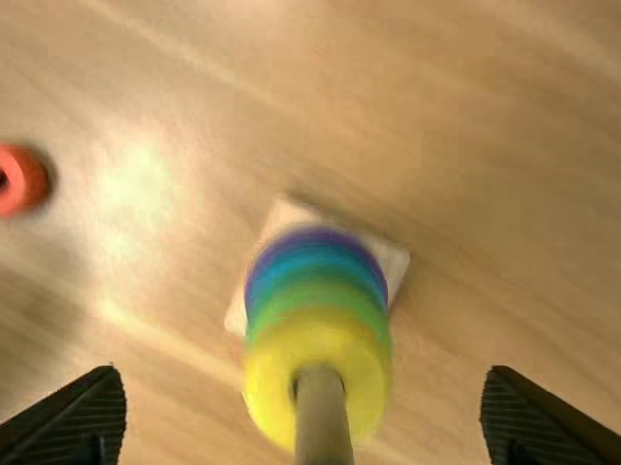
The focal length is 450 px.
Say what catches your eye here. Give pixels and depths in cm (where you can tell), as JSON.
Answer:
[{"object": "yellow ring", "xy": [318, 339]}, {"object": "peg", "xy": [325, 438], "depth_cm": 10.9}]

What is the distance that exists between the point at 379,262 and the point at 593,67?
6.61 inches

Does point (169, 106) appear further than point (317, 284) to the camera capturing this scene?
Yes

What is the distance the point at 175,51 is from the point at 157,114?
38 mm

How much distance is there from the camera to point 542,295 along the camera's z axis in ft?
0.918

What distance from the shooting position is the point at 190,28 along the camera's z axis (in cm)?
25.8

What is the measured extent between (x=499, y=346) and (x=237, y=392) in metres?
0.168

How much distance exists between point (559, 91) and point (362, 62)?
116 mm

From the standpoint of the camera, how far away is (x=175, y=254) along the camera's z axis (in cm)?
27.7

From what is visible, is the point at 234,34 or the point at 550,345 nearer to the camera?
the point at 234,34

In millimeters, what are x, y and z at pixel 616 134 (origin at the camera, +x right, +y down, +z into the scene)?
(180, -58, 265)

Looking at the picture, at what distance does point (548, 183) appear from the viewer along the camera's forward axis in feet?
0.885

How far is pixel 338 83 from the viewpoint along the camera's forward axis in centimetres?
26.2

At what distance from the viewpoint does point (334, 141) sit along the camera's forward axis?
26.7 centimetres

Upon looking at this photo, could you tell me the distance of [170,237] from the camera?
0.276 meters

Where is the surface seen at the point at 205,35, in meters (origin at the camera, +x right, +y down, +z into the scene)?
(-0.061, -0.114, 0.258)

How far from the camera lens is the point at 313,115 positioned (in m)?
0.265

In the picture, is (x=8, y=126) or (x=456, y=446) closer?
(x=8, y=126)
